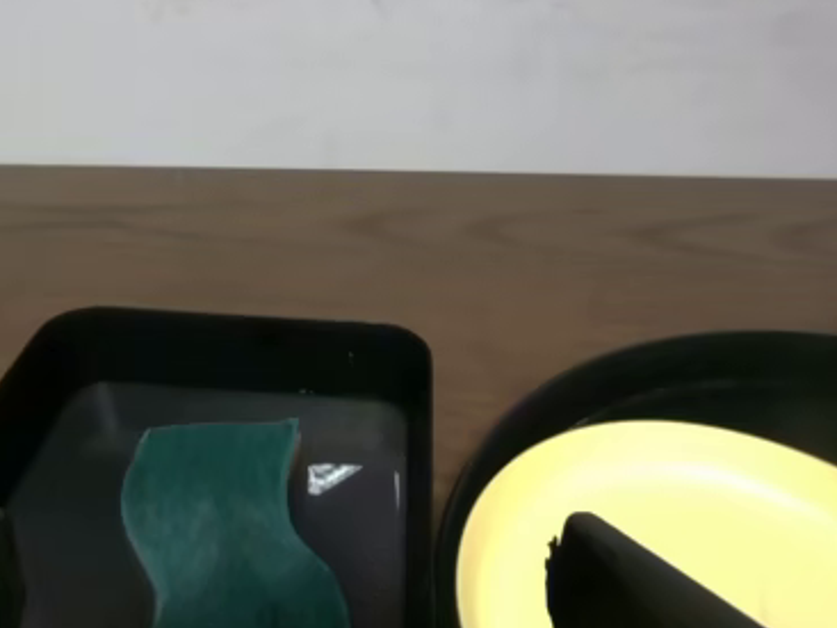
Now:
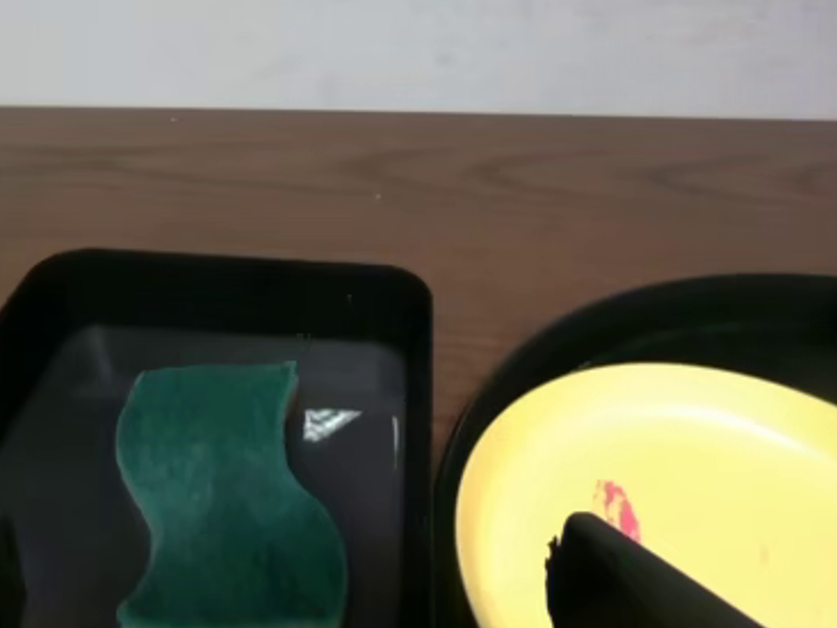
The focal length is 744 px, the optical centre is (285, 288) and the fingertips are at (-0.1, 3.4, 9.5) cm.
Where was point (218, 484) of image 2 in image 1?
[222, 541]
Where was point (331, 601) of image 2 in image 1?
out of view
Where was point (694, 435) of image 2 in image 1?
[692, 492]
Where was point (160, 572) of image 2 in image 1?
out of view
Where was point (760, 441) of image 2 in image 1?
[757, 499]
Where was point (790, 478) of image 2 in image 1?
[788, 536]
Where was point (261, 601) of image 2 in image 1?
out of view
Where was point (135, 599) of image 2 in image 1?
out of view
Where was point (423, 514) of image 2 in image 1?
[424, 575]
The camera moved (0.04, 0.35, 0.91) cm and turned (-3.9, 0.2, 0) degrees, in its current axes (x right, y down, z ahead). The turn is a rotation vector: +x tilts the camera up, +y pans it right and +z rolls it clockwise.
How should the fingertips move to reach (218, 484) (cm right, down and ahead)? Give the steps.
Same point in image 1: (222, 541)
Lens distortion: small
Corrected for the turn = (222, 541) rotated by (3.9, -0.2, 0) degrees = (221, 486)
Shift in x = 221 - 218 = 3 px, too small to triangulate
Estimated depth: about 25.7 cm
Right of the camera = (x - centre x) * depth / focal length = (218 - 285) * 25.7 / 744 = -2.3 cm
Down from the camera = (y - centre y) * depth / focal length = (484 - 288) * 25.7 / 744 = 6.8 cm
Offset = (right, down, depth) - fingertips = (-2.3, 6.8, 25.7) - (-0.1, 3.4, 9.5) = (-2.2, 3.4, 16.2) cm
Would the fingertips close on that exact spot? no
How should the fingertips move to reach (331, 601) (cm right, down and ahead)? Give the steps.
Same point in image 1: out of view, so can't triangulate
Estimated depth: about 22.1 cm
Right of the camera = (x - centre x) * depth / focal length = (331 - 285) * 22.1 / 744 = 1.4 cm
Down from the camera = (y - centre y) * depth / focal length = (601 - 288) * 22.1 / 744 = 9.3 cm
Offset = (right, down, depth) - fingertips = (1.4, 9.3, 22.1) - (-0.1, 3.4, 9.5) = (1.5, 5.9, 12.6) cm
Would the fingertips close on that exact spot? no
